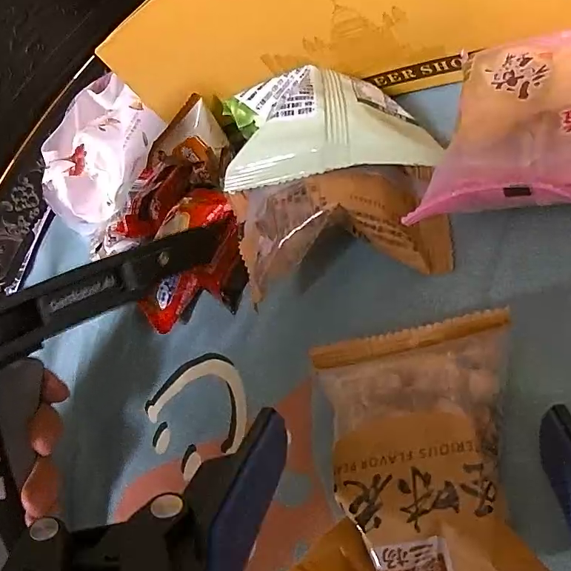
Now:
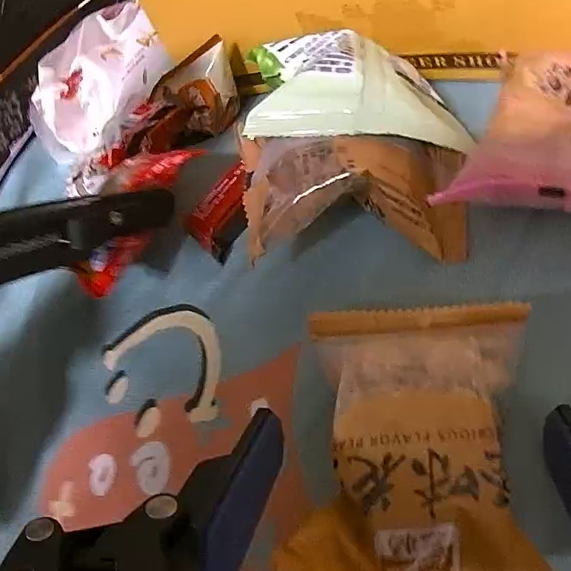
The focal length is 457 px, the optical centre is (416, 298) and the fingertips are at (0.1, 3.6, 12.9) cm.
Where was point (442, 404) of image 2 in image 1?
[426, 422]
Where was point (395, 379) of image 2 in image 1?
[384, 402]
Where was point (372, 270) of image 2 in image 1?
[366, 296]
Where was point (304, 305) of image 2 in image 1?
[309, 340]
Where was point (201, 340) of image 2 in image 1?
[228, 384]
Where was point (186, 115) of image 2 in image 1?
[186, 172]
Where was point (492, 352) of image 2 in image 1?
[477, 362]
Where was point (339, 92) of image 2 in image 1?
[305, 133]
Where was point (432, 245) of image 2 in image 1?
[418, 262]
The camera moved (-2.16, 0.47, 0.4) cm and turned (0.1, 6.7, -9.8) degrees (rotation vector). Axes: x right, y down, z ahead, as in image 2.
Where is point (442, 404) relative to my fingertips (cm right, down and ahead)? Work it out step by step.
In image 1: (426, 422)
Lens distortion: small
With the camera's turn undone = (426, 422) rotated by (-0.1, -6.7, 9.8) degrees = (351, 419)
Disparity in x = 351 - 442 = -91 px
Pixels from centre = 351 - 416 = -65 px
Depth = (focal length * move right - pixels from centre * move ahead) / disparity = (457 * (-2.16) - (-65) * 0.4) / (-91) = (-987.12 - (-26)) / (-91) = -961.12 / (-91) = 10.6 cm
Right of the camera = (x - centre x) * depth / focal length = (442 - 416) * 10.6 / 457 = 0.6 cm
Down from the camera = (y - centre y) * depth / focal length = (404 - 298) * 10.6 / 457 = 2.5 cm
Offset = (right, down, depth) - fingertips = (0.6, 2.5, 10.6) - (0.1, 3.6, 12.9) = (0.5, -1.1, -2.3) cm
Between the fingers? maybe
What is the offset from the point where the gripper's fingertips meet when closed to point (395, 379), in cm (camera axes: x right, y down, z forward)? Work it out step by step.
In image 1: (384, 402)
Lens distortion: small
With the camera's turn undone = (384, 402) rotated by (-0.1, -6.7, 9.8) degrees = (312, 393)
Disparity in x = 312 - 395 = -83 px
Pixels from centre = 312 - 416 = -104 px
Depth = (focal length * move right - pixels from centre * move ahead) / disparity = (457 * (-2.16) - (-104) * 0.4) / (-83) = (-987.12 - (-41.6)) / (-83) = -945.52 / (-83) = 11.4 cm
Right of the camera = (x - centre x) * depth / focal length = (395 - 416) * 11.4 / 457 = -0.5 cm
Down from the camera = (y - centre y) * depth / focal length = (379 - 298) * 11.4 / 457 = 2.0 cm
Offset = (right, down, depth) - fingertips = (-0.5, 2.0, 11.4) - (0.1, 3.6, 12.9) = (-0.6, -1.6, -1.5) cm
Between the fingers? no
